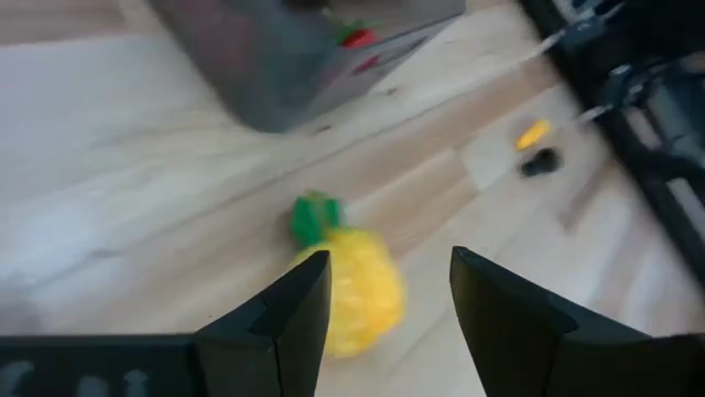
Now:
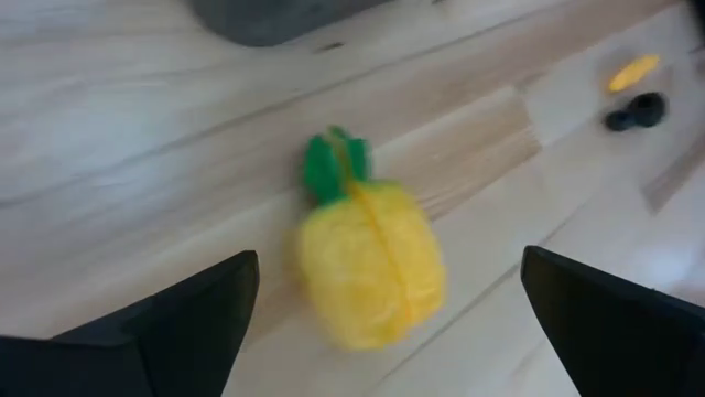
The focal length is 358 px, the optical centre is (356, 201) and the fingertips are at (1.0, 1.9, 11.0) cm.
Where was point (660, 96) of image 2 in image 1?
[554, 150]
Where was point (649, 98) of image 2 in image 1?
[547, 152]
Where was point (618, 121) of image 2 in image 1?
[529, 169]
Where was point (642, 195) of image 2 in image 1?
[558, 223]
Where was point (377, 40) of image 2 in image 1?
[353, 122]
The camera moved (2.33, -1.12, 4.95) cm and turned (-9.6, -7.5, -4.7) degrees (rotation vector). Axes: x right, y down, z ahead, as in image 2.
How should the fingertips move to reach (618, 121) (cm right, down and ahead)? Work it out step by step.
In image 1: (529, 169)
Lens distortion: small
With the camera's turn undone = (529, 169) rotated by (9.6, 7.5, 4.7) degrees = (602, 120)
Disparity in x = 602 - 618 = -16 px
Pixels from centre = 602 - 356 = 246 px
Depth = (focal length · move right - pixels from centre · move ahead) / disparity = (358 · 2.33 - 246 · 4.95) / (-16) = (834.14 - 1217.7) / (-16) = -383.56 / (-16) = 24.0 cm
Right of the camera ≈ 17.8 cm
Down from the camera ≈ -5.5 cm
Offset = (right, down, depth) - fingertips = (17.8, -5.5, 24.0) - (1.0, 1.9, 11.0) = (16.8, -7.4, 13.0) cm
Between the fingers? no
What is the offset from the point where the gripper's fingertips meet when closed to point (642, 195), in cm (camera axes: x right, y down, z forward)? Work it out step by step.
In image 1: (558, 223)
Lens distortion: small, but the parallax is too slight for a reliable depth
Depth by eye ≈ 25.5 cm
Right of the camera ≈ 20.7 cm
Down from the camera ≈ -0.4 cm
Offset = (right, down, depth) - fingertips = (20.7, -0.4, 25.5) - (1.0, 1.9, 11.0) = (19.7, -2.3, 14.5) cm
Between the fingers? no
